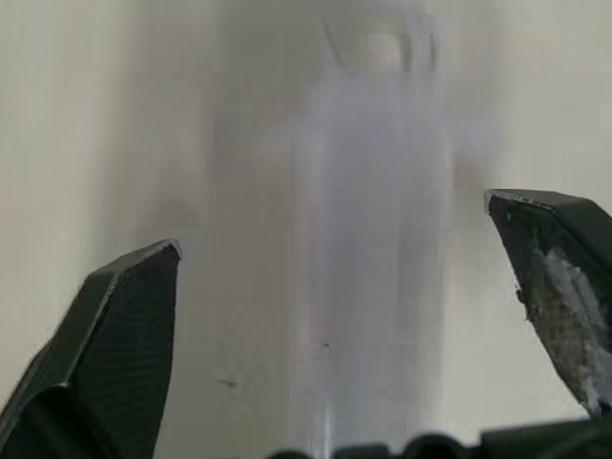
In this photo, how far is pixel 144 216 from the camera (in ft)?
0.413

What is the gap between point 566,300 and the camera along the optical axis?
0.253 feet

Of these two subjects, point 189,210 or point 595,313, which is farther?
point 189,210

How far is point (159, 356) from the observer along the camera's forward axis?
8.3 centimetres

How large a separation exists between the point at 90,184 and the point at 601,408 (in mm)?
122

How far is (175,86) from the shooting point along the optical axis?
0.422ft

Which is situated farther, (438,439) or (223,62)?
(223,62)

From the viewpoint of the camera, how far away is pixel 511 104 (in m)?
0.114

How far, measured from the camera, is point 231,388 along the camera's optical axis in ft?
0.348

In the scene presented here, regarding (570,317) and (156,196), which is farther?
(156,196)

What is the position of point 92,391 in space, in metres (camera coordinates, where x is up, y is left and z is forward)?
(-0.022, 0.029, 0.065)

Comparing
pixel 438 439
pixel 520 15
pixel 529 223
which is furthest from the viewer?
pixel 520 15

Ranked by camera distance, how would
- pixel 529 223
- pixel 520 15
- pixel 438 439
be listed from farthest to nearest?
pixel 520 15 > pixel 529 223 > pixel 438 439

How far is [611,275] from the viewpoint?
2.62 inches

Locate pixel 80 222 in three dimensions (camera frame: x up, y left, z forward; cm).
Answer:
(0.2, 6.1, 12.7)

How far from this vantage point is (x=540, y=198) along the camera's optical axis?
0.086 meters

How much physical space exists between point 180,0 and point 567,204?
11.0cm

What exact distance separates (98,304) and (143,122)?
71 mm

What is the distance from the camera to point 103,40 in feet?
0.427

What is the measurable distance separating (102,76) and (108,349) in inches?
3.55

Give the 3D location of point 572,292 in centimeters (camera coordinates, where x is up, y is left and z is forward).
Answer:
(-1.0, -4.1, 7.5)

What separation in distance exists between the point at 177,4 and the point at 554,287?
117 mm
